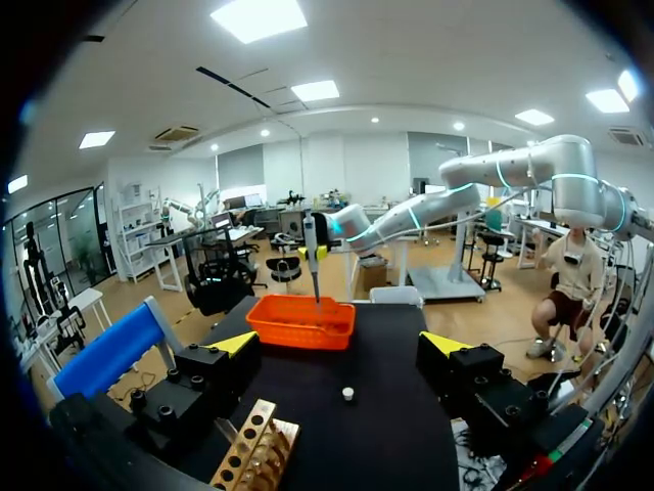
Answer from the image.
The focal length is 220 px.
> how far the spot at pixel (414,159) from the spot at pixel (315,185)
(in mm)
It comes to 2574 mm.
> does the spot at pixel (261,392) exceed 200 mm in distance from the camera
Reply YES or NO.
YES.
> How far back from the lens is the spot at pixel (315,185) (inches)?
202.0 in.
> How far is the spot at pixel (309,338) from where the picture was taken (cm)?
The camera is 53.0 cm from the spot at pixel (309,338).
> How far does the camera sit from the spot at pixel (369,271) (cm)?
I'd say 229.6 cm.
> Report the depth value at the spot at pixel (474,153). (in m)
4.438 m from the camera.
